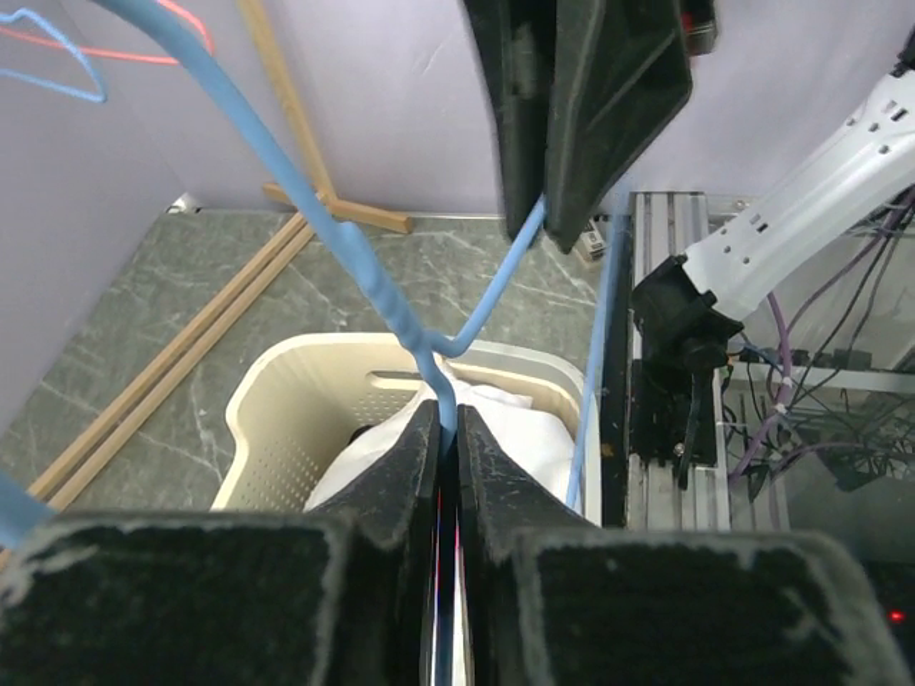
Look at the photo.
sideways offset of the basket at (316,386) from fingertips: Left: 0.12 m
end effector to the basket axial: 0.20 m
